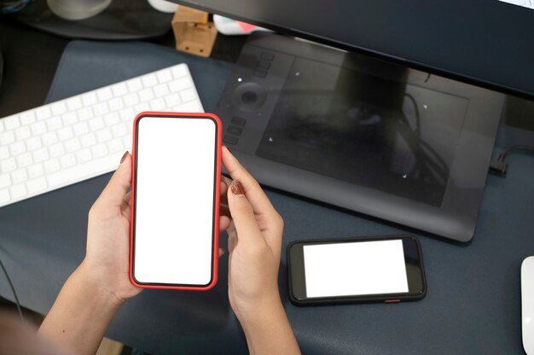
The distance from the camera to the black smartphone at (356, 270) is 76 centimetres.
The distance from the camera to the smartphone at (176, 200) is 72 centimetres.
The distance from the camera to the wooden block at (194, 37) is 90 centimetres.
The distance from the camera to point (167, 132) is 72 centimetres.
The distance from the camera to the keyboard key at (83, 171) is 82 centimetres.
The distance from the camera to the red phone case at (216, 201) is 72 centimetres.
